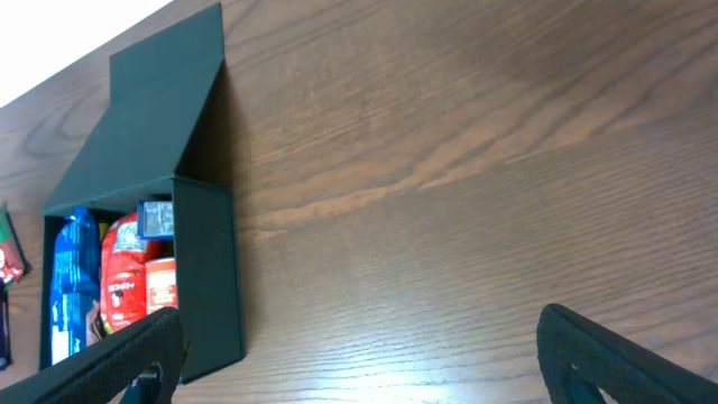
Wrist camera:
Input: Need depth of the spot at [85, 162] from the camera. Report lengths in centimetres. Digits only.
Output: 42.6
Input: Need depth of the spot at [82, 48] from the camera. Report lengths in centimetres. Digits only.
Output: 54.3
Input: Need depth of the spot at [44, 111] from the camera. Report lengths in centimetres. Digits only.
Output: 56.4
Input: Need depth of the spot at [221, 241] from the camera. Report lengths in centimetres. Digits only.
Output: 37.6
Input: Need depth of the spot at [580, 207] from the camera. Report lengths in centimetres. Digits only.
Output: 27.8
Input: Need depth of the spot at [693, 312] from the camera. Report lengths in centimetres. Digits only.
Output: 24.5
